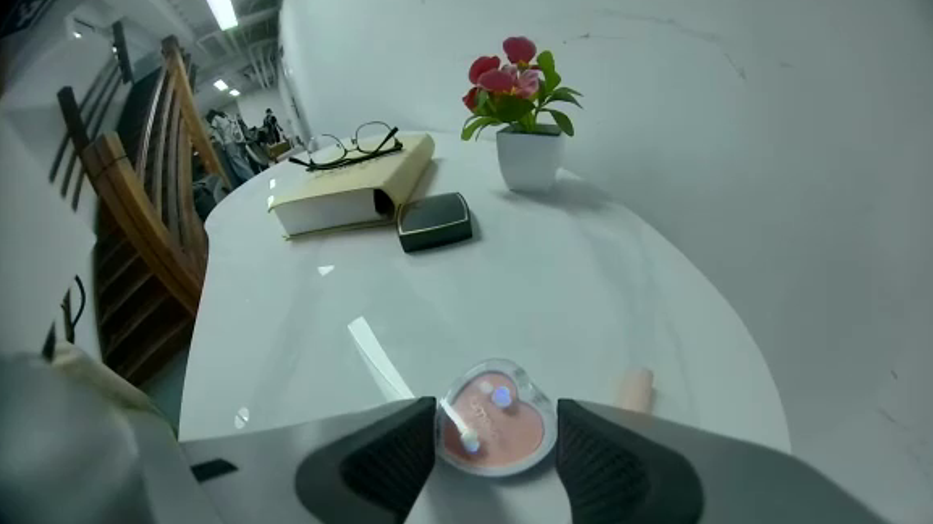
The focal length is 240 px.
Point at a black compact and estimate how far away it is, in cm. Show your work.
Pixel: (435, 220)
Edges: (398, 229), (471, 214)
Size in pixels = √((471 − 398)² + (229 − 214)²) = 75 px
Physical size ≈ 6.6 cm
Depth = focal length × physical size / size in pixels = 240 × 6.6 / 75 = 21.1 cm
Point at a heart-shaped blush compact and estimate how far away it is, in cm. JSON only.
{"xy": [495, 431], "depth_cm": 10.3}
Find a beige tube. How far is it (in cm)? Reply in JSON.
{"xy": [634, 390], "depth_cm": 11.1}
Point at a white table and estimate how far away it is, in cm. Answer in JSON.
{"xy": [621, 264], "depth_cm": 18.8}
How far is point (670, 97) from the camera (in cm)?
20.3
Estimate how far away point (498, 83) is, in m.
0.189
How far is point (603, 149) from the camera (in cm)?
29.8
